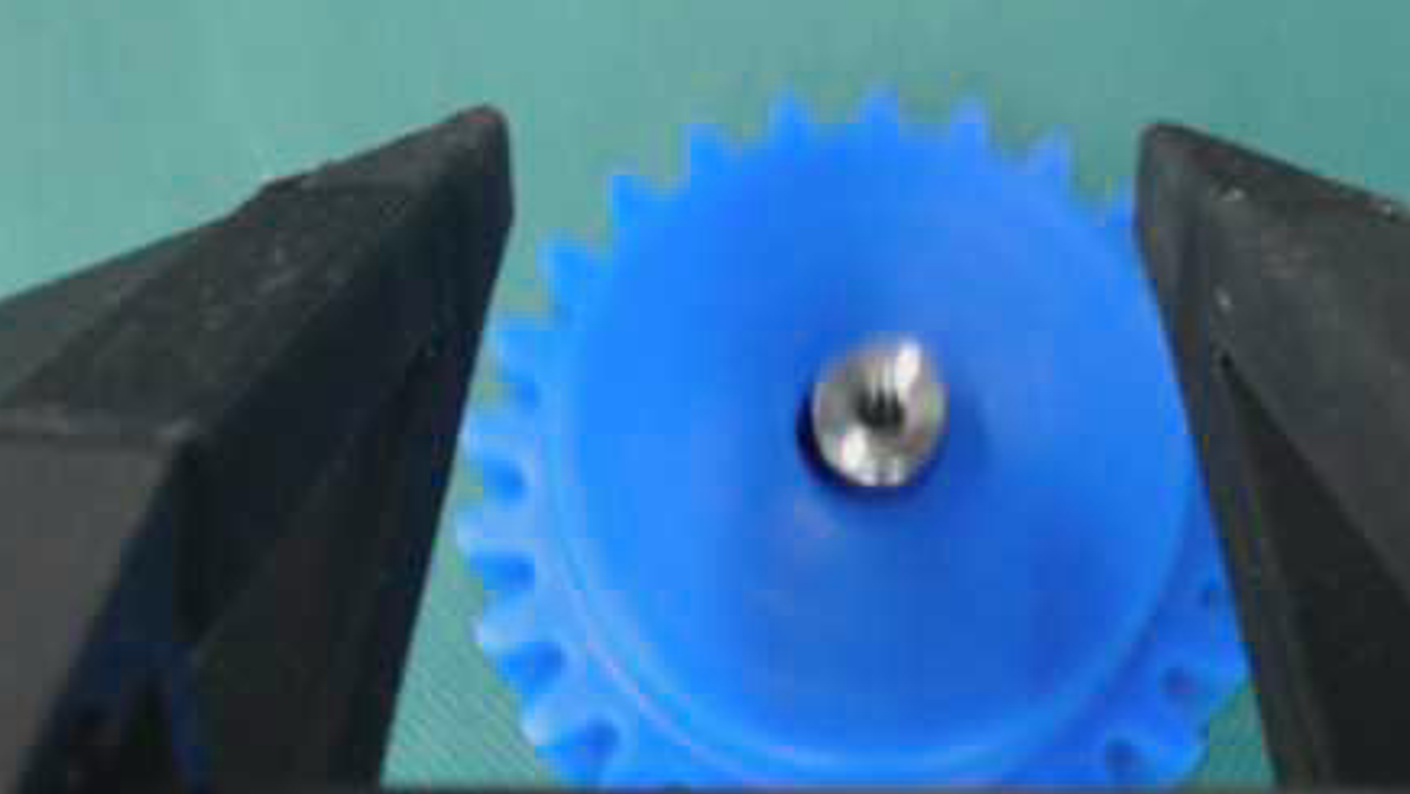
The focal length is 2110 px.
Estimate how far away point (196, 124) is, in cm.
24.8
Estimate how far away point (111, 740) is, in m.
0.084
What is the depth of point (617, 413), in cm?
18.9
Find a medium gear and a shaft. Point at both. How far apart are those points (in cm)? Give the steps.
Medium gear: pixel (685, 494), depth ≈ 18.6 cm
Shaft: pixel (876, 413), depth ≈ 18.7 cm
Offset in the image plane ≈ 1.8 cm
Depth offset = 18.7 - 18.6 = 0.1 cm
Straight-line distance = √(offset in the image plane² + depth offset²) = √(1.8² + 0.1²) = 1.8 cm
